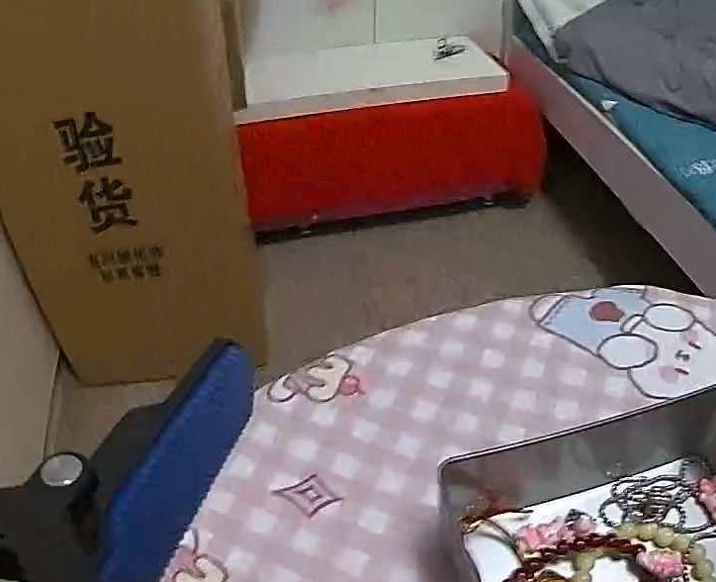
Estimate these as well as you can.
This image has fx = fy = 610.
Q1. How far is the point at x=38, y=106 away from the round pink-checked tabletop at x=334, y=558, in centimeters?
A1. 84.2 centimeters.

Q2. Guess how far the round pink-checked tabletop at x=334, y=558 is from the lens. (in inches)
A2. 10.5 inches.

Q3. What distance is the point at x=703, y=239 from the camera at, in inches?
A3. 36.1 inches.

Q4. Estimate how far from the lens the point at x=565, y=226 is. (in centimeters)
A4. 153.5 centimeters.

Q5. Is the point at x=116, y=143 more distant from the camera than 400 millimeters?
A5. Yep.

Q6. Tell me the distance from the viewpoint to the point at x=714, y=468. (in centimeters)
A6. 26.4 centimeters.

